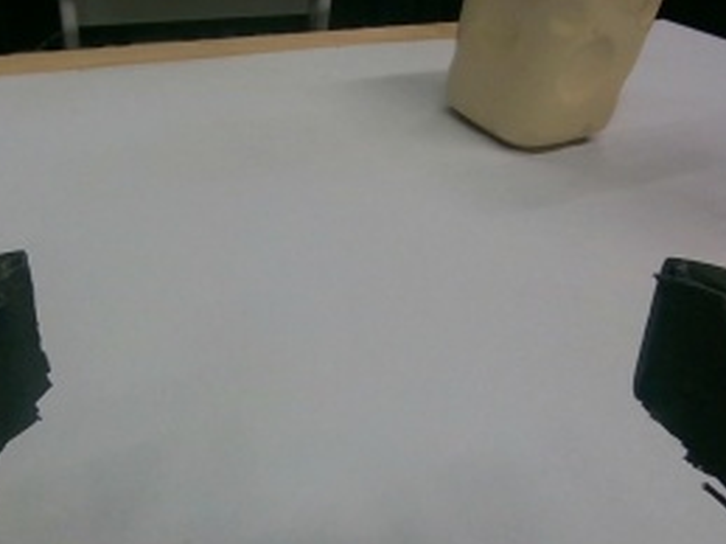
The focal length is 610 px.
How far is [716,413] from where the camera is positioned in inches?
3.35

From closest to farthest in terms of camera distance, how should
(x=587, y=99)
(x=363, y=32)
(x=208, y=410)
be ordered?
(x=208, y=410)
(x=587, y=99)
(x=363, y=32)

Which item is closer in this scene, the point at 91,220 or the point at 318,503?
the point at 318,503

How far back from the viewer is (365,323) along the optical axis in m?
0.233

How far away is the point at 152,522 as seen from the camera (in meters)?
0.157

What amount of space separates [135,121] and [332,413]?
227 mm

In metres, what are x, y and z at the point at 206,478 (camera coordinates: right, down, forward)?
(-0.045, 0.059, 0.171)

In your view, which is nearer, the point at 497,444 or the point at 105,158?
the point at 497,444

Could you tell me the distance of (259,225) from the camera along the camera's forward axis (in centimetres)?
27.3

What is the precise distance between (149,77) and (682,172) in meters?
0.335

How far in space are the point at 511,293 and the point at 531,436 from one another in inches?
2.87

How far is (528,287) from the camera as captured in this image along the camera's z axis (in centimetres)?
26.8

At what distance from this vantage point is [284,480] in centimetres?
17.5

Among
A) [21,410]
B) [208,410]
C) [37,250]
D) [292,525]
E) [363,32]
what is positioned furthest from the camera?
[363,32]

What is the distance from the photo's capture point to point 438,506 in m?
0.178

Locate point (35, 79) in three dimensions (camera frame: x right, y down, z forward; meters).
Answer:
(-0.210, -0.123, 0.362)

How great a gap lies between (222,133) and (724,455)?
302mm

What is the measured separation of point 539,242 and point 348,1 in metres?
2.301

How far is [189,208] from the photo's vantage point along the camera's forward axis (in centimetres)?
27.5

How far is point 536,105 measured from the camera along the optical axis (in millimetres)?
349

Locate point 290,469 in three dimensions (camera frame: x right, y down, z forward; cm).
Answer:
(-2.2, 5.8, 17.8)

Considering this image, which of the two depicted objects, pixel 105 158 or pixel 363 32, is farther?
pixel 363 32

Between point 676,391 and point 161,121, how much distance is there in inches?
12.39
